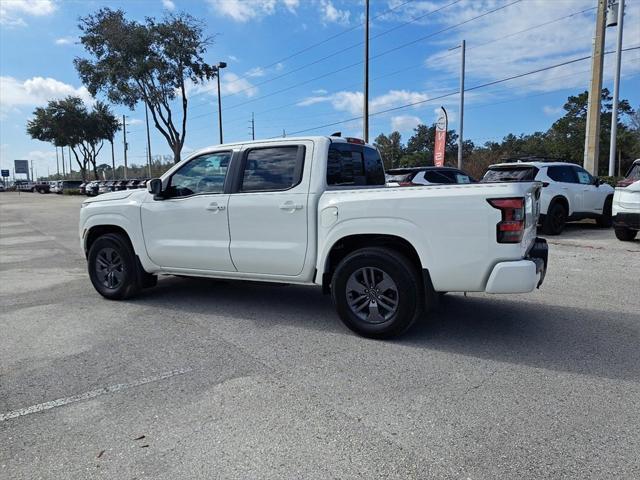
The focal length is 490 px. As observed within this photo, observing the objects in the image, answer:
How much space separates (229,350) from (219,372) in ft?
1.58

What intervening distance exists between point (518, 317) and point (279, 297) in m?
2.82

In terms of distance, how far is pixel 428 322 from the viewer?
16.5 ft

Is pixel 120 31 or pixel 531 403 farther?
pixel 120 31

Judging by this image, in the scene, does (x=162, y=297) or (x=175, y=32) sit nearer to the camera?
(x=162, y=297)

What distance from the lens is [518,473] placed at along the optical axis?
2.51 metres

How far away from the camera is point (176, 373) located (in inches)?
151

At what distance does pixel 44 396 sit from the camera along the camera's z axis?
3.49 meters

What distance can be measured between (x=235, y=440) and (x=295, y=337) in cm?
181

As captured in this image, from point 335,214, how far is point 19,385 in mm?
2891

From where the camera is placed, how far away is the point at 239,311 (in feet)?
18.3

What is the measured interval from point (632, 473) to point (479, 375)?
128cm

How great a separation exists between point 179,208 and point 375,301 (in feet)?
8.37

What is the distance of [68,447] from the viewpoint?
282cm

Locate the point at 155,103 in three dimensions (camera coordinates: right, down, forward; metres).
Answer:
(-10.46, -8.68, 30.98)

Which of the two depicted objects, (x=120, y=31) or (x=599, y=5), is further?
(x=120, y=31)

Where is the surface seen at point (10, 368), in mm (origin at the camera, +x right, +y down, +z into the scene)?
(-2551, 1059, 4016)

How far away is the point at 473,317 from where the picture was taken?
5191mm

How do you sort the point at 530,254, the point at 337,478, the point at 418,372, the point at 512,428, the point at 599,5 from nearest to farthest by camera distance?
the point at 337,478
the point at 512,428
the point at 418,372
the point at 530,254
the point at 599,5

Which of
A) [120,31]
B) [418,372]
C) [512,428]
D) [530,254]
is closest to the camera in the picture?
[512,428]

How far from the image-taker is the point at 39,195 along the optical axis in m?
61.0

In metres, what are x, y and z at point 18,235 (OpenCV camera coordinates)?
(-9.02, -0.13, 14.57)

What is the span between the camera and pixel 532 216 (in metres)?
4.42
